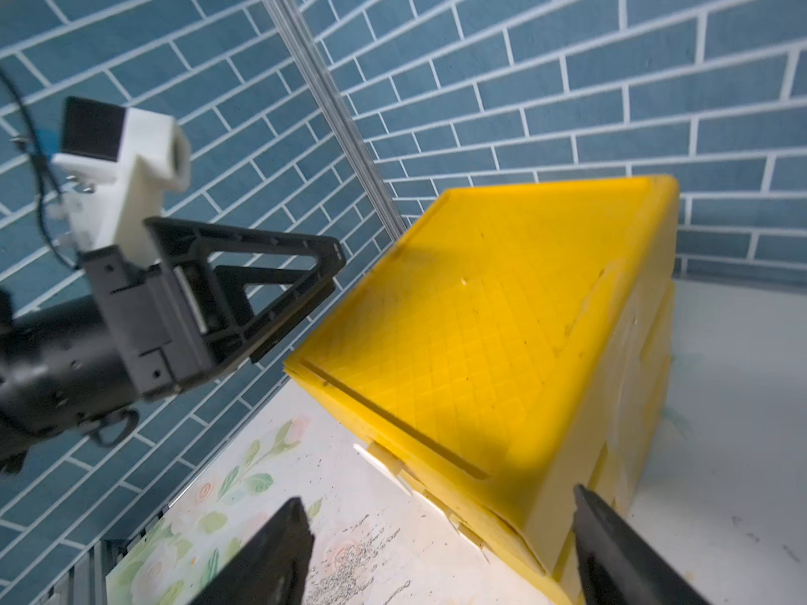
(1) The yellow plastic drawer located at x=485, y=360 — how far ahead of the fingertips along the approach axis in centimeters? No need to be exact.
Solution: I'd say 8 cm.
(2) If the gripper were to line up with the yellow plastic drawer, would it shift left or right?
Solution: The yellow plastic drawer? right.
